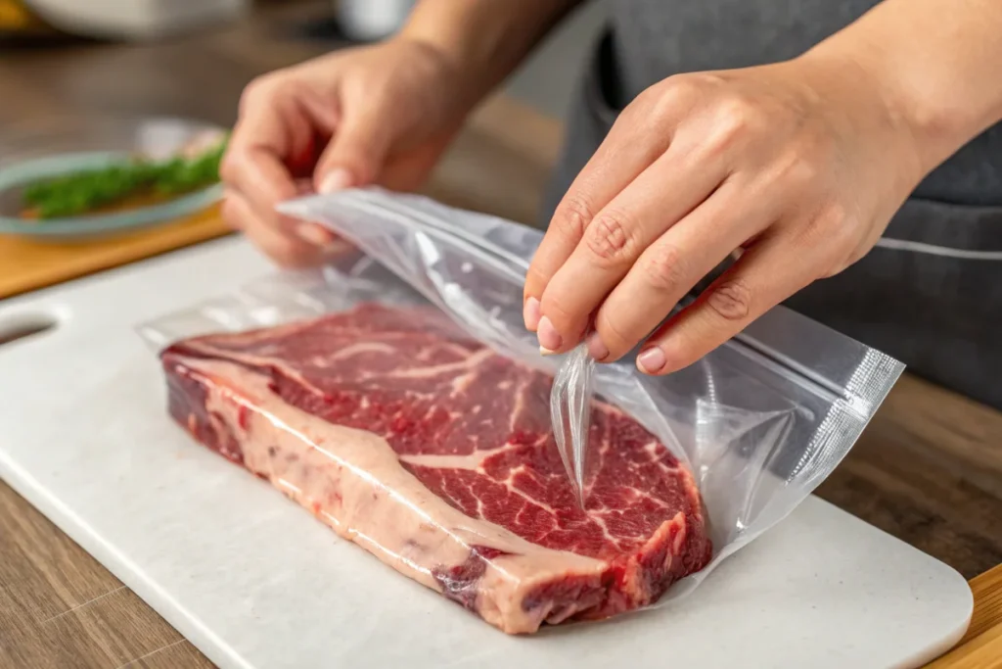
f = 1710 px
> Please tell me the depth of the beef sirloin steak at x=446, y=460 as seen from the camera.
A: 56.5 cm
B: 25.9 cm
A
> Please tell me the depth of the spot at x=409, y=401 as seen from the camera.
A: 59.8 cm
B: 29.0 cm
A
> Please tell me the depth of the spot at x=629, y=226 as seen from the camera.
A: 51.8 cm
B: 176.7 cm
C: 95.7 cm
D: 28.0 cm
A
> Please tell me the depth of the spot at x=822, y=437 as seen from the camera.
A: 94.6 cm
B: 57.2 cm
B
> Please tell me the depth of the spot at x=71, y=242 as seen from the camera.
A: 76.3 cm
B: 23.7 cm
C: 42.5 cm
A
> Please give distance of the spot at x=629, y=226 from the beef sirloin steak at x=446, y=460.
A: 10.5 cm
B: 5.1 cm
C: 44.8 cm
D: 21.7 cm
A
